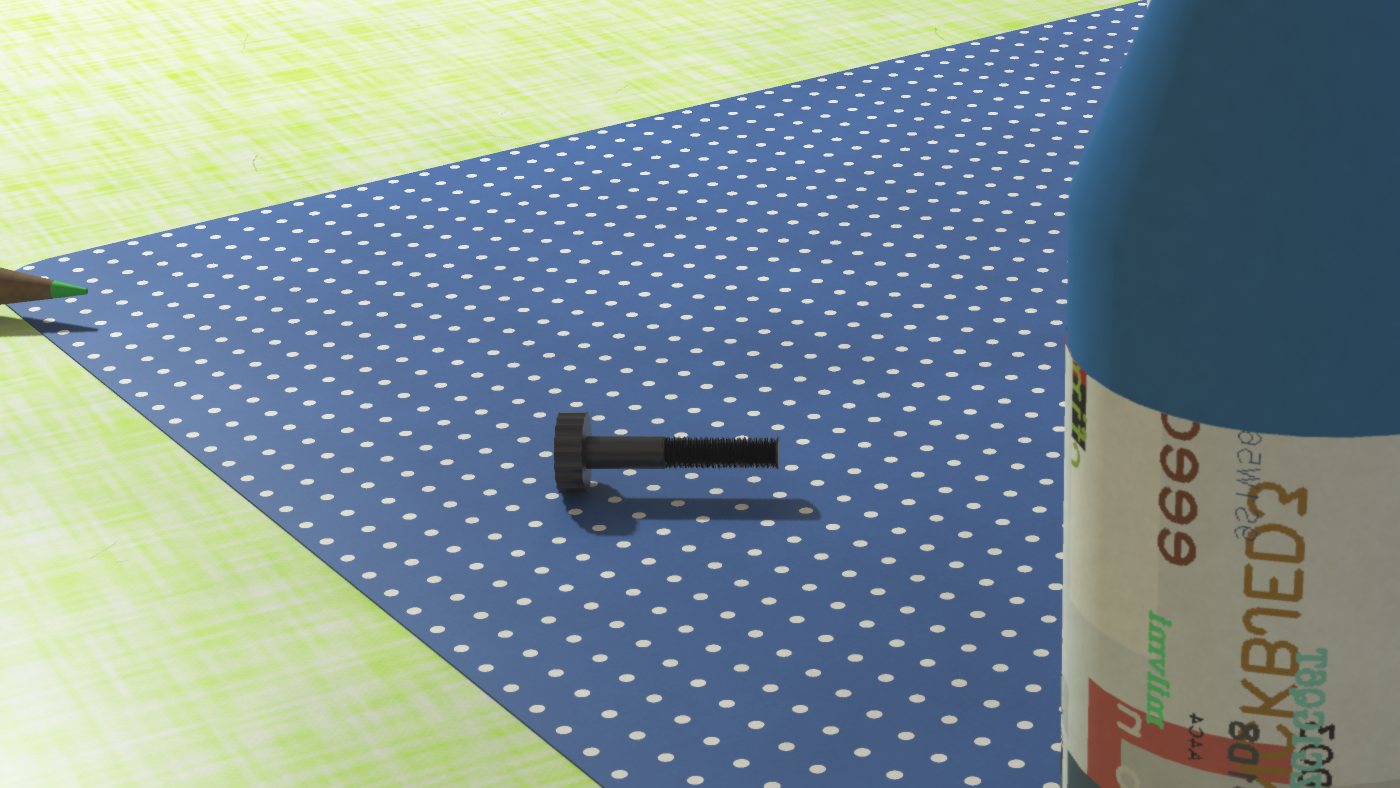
Input: Say the depth of the bolt at x=646, y=452. I need it in mm. Reply in plain English.
Output: That's 515 millimetres.
Input: Say the depth of the point at x=1090, y=295. I need it in mm. Reply in plain English.
Output: That's 308 millimetres.
Input: Say the depth of the point at x=333, y=177. I need it in mm. Reply in plain English.
Output: That's 684 millimetres.
Input: Say the depth of the point at x=1075, y=198. I need it in mm. Reply in plain English.
Output: That's 311 millimetres.
